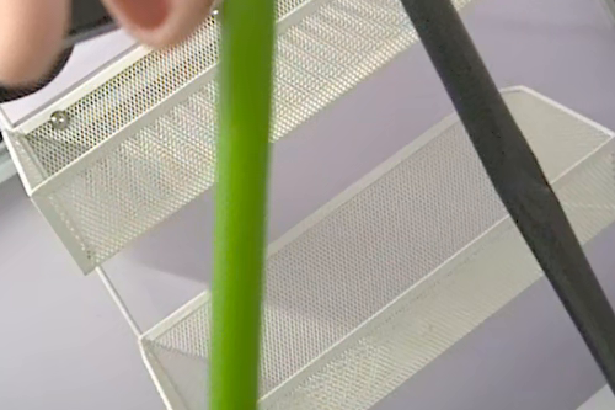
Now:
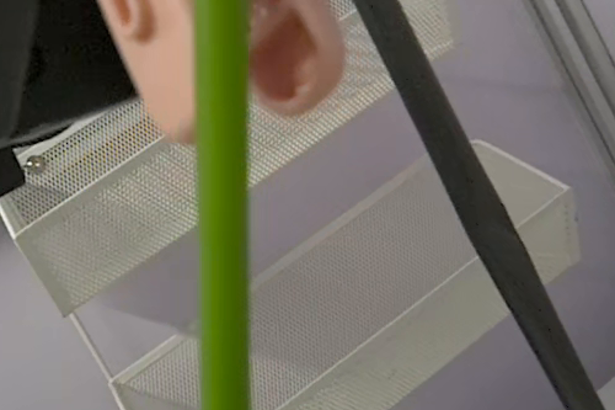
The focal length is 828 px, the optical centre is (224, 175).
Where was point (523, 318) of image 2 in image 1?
[556, 276]
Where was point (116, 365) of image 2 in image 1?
[144, 321]
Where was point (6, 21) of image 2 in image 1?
out of view
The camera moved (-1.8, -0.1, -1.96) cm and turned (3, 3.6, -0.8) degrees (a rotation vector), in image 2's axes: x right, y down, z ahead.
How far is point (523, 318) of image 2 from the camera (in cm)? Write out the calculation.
Match in image 1: (556, 276)
Lens distortion: small, but non-square pixels can throw off triangulation
Depth by eye ≈ 37.1 cm
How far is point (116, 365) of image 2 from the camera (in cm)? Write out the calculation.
Match in image 1: (144, 321)
Lens distortion: small, but non-square pixels can throw off triangulation
Depth by eye ≈ 63.9 cm
